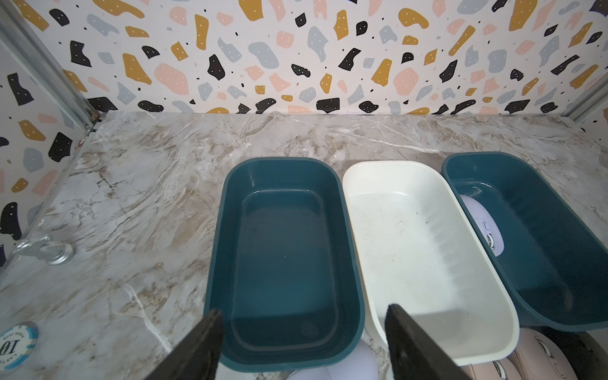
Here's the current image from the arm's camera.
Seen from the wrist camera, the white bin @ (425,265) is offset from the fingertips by 184 millimeters right.
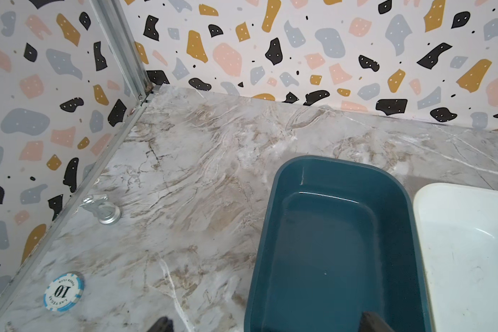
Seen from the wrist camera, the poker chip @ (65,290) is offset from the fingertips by 232 millimeters left.
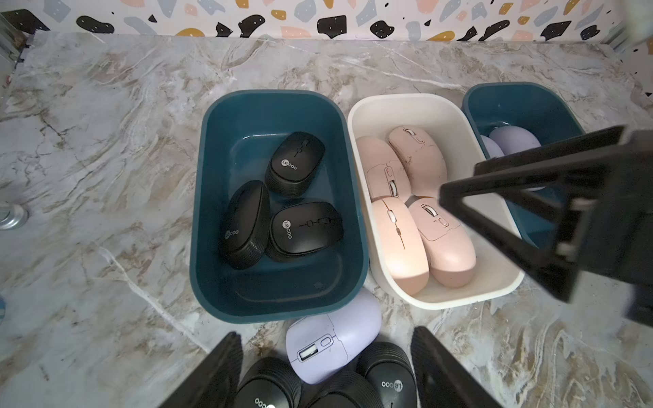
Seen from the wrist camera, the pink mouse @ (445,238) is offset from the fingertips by 144 millimeters right.
